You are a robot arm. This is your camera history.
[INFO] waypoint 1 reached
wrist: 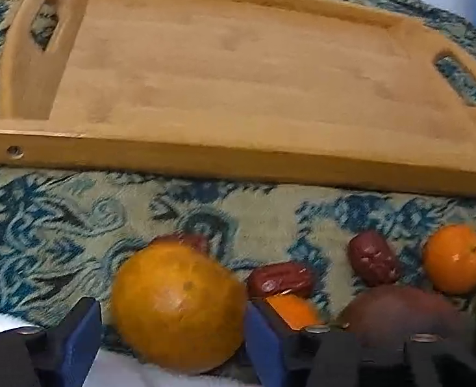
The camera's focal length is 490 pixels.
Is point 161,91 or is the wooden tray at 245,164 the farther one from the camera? point 161,91
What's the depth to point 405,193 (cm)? 28.3
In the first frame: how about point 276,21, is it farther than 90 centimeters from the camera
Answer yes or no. no
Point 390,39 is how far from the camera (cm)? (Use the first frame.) 45.0
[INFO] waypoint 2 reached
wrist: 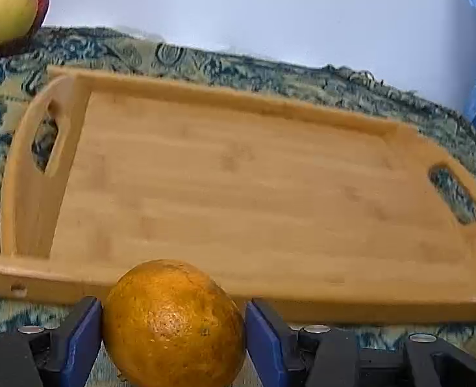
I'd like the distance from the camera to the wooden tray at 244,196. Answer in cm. 34.4
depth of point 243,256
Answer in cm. 29.3
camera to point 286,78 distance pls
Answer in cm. 63.2
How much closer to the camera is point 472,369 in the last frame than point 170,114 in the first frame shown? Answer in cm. 19.6
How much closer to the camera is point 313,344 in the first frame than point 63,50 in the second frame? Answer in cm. 39.4
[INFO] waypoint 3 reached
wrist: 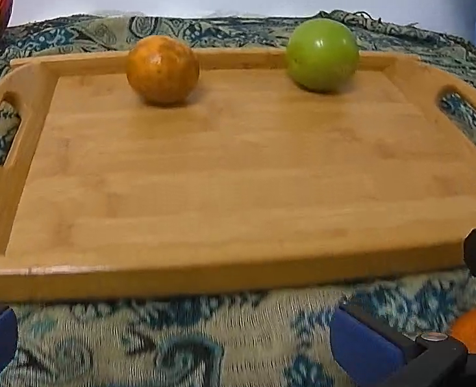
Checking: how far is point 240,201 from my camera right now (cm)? 26.9
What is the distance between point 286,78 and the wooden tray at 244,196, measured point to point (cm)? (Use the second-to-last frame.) 33.2
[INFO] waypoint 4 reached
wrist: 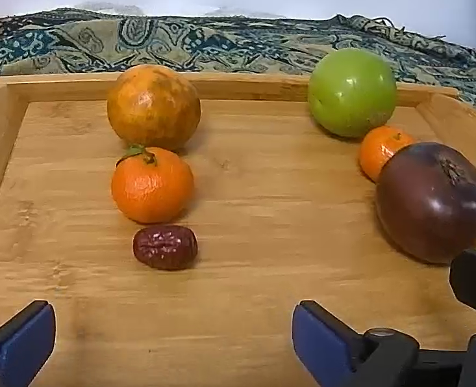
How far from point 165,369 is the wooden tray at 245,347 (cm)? 3.4
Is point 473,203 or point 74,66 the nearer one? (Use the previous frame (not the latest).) point 473,203
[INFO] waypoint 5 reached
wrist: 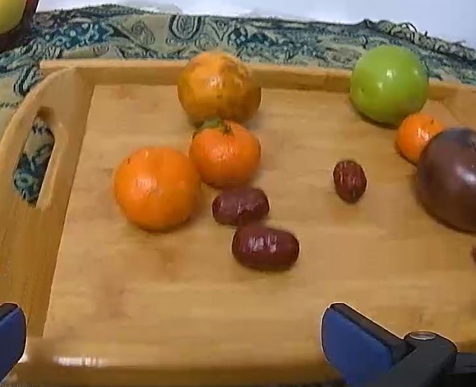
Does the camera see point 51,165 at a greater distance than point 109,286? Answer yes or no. yes
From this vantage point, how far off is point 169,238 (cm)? 23.9
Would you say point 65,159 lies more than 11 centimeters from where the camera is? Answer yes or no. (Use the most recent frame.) yes
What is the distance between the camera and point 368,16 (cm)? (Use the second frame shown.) 76.7
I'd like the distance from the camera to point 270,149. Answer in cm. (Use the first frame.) 24.5
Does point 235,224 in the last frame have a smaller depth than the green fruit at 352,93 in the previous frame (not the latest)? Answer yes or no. yes
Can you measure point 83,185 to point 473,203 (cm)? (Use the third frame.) 24.0
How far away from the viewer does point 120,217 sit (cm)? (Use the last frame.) 24.5
